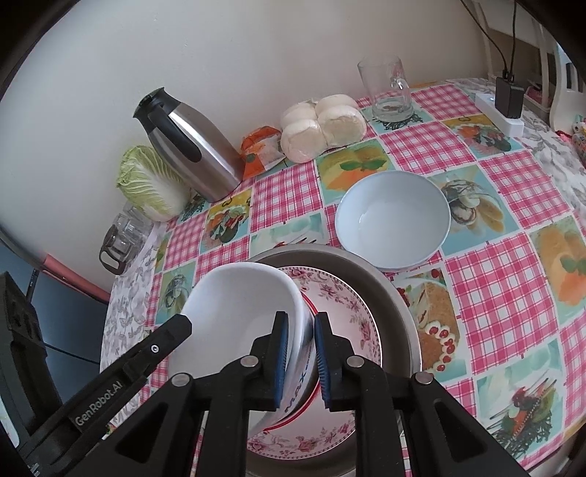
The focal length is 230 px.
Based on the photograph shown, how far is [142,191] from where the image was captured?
39.9cm

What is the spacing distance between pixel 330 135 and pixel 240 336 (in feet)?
1.06

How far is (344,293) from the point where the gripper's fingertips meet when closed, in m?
0.07

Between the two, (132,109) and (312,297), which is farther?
(132,109)

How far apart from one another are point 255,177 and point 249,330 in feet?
1.13

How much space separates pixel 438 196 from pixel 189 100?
562 mm

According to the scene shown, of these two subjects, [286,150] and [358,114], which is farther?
[286,150]

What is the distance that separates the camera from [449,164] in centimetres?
24.0

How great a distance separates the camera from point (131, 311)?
1.449 feet

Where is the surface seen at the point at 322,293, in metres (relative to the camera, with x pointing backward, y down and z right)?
(-0.207, 0.032, 0.024)

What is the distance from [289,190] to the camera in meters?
0.35

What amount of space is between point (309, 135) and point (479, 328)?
0.35 meters

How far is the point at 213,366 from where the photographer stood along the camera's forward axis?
14.3 centimetres

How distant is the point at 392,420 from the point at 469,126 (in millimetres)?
426

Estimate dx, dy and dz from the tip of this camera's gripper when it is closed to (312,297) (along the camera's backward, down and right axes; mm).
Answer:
(-86, 1, 14)

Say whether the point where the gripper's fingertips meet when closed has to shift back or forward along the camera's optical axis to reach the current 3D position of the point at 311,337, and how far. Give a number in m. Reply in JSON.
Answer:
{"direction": "back", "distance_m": 0.019}

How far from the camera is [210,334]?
15.5cm

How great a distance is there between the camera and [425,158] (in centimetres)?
26.1

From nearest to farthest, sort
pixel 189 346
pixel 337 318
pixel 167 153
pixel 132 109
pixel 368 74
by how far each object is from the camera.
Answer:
pixel 189 346, pixel 337 318, pixel 368 74, pixel 167 153, pixel 132 109

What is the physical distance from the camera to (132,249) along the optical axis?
54.8 centimetres

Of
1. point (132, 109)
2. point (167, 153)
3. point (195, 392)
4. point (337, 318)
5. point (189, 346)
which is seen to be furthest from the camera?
point (132, 109)

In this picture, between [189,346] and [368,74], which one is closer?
[189,346]

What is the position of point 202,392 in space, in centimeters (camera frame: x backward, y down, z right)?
(-6.4, 4.7, -3.3)

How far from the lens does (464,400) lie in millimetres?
131

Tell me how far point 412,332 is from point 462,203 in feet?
0.60

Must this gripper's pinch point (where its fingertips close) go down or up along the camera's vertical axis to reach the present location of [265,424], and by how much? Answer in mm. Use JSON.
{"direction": "down", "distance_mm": 49}

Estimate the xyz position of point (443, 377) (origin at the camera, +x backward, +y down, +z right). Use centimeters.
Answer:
(-15.3, 10.9, 13.5)
